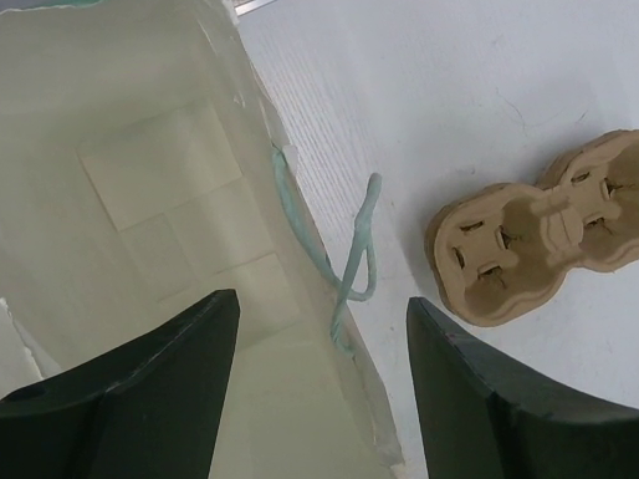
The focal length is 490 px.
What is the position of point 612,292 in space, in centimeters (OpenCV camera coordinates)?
(29.2, 5.3, 47.2)

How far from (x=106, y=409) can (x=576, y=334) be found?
0.500m

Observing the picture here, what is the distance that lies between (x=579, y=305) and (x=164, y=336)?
1.534ft

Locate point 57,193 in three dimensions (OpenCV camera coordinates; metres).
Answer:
(-0.166, -0.029, 0.315)

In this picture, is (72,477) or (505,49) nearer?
(72,477)

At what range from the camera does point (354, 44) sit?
1.310 ft

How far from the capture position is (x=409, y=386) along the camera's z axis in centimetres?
45.7

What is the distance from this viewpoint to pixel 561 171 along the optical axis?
37.7 centimetres

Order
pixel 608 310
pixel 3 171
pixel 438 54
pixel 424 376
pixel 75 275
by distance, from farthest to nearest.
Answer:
1. pixel 608 310
2. pixel 438 54
3. pixel 75 275
4. pixel 3 171
5. pixel 424 376

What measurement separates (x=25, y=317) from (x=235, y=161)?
0.221m

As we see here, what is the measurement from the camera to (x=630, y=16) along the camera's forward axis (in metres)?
0.427

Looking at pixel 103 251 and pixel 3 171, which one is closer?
pixel 3 171

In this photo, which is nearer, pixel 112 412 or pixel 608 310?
pixel 112 412

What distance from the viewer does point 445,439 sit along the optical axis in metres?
0.094

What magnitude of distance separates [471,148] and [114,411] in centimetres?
40.5

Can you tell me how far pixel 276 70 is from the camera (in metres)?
0.394

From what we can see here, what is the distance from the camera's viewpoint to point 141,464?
8.1 centimetres

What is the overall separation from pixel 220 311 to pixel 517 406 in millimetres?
85

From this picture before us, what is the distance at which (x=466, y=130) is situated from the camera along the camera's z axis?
1.390ft

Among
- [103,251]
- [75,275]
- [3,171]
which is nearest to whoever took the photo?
[3,171]

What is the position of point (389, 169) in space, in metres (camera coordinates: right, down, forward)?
(0.061, -0.060, 0.420)

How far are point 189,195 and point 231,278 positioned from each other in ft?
0.250

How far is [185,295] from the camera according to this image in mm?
408
